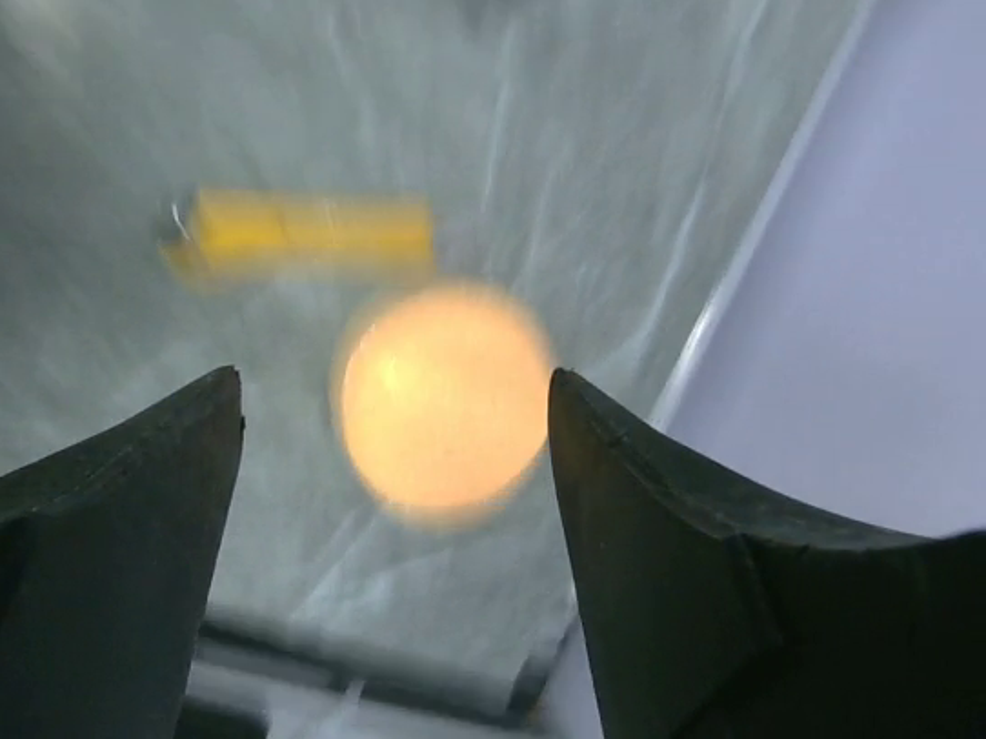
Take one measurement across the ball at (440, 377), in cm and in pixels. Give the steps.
True size ≈ 13.5 cm
Edges: (429, 524), (448, 283)
Size in pixels = sqrt((448 - 429)^2 + (524 - 283)^2) = 242 px
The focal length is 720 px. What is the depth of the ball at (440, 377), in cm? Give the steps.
Distance from the camera = focal length * true size / size in pixels = 720 * 13.5 / 242 = 40.2 cm
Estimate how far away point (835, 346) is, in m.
0.395
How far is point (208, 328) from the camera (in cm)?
34.3
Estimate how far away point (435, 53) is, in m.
0.355
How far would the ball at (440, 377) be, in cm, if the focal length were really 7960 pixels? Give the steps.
Distance from the camera = focal length * true size / size in pixels = 7960 * 13.5 / 242 = 444.0 cm
